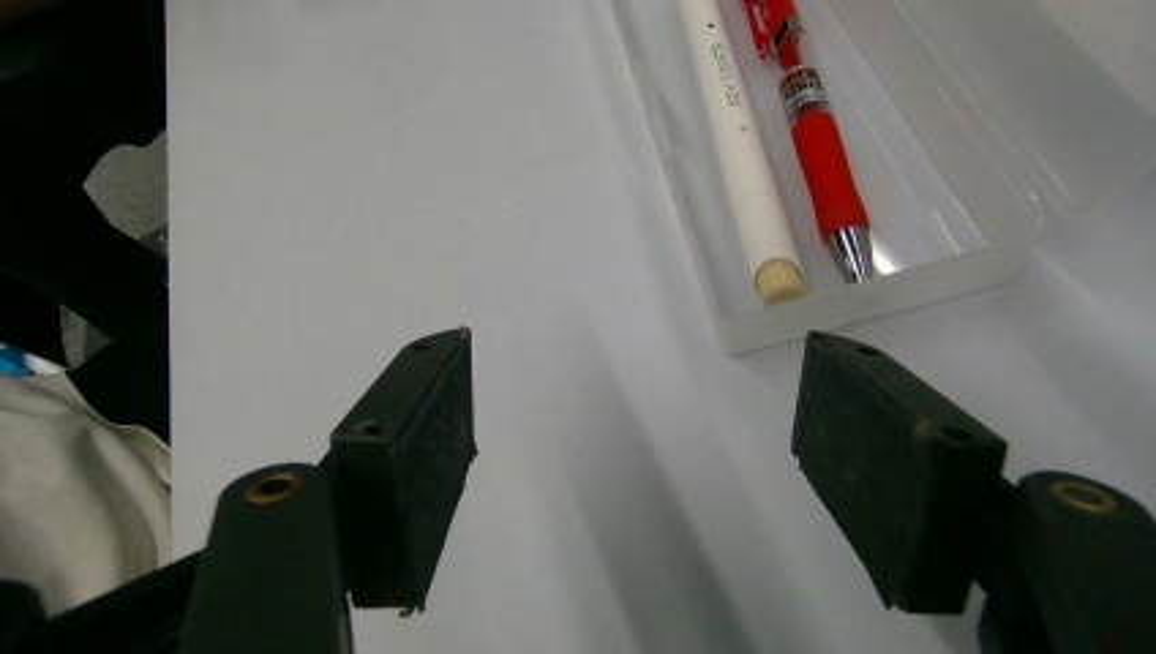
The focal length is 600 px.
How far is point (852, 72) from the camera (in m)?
0.18
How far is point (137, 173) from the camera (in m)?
1.70
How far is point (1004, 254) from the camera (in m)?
0.13
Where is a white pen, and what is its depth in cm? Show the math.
Location: (737, 134)
Edges: (718, 156), (759, 143)
Apparent size = sqrt((759 - 718)^2 + (156 - 143)^2) = 43 px
Physical size ≈ 1.1 cm
Depth = focal length * physical size / apparent size = 600 * 1.1 / 43 = 15.3 cm
